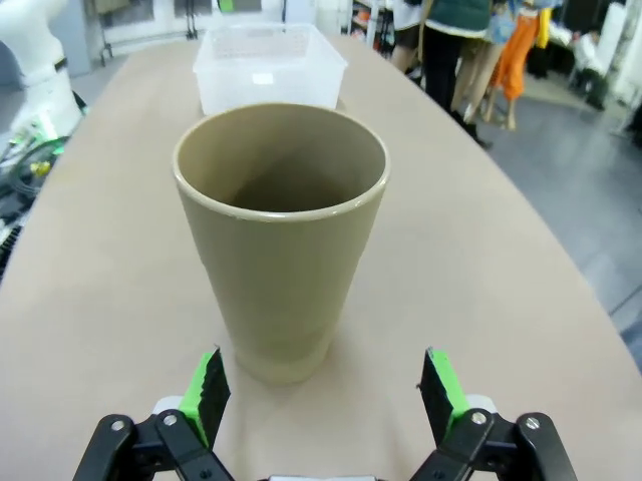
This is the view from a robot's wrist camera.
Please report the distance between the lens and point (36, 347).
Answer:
223 millimeters
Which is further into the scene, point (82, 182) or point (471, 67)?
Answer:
point (471, 67)
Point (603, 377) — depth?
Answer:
245 millimeters
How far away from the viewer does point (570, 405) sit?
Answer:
228 millimeters
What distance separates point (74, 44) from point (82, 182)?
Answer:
3575 millimeters
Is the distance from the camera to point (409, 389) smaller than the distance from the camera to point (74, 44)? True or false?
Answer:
true
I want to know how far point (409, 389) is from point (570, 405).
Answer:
143 millimeters
